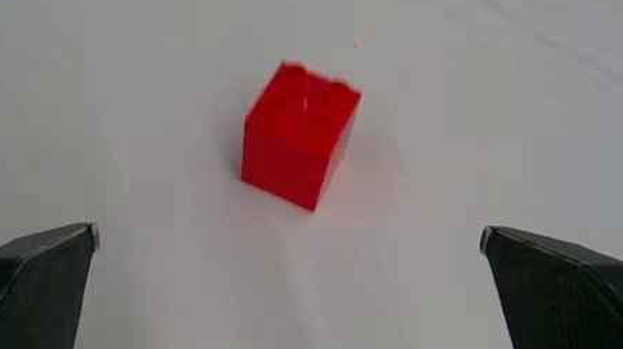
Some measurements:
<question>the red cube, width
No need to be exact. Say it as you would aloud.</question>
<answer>Three centimetres.</answer>
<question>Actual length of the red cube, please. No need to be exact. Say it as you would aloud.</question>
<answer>Five centimetres.</answer>
